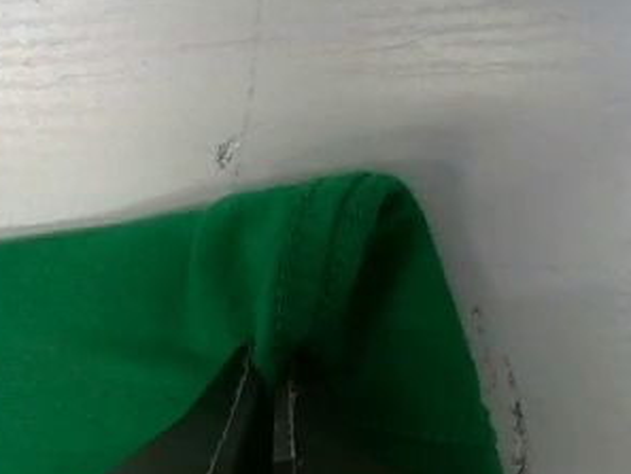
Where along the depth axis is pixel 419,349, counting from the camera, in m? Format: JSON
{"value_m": 0.137}
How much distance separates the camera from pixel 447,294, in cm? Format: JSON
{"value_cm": 13.4}
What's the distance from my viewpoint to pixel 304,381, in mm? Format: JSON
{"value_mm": 125}
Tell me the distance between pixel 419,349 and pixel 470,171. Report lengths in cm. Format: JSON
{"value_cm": 3.0}
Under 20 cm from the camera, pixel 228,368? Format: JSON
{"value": true}
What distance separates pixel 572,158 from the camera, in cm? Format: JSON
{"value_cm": 12.7}
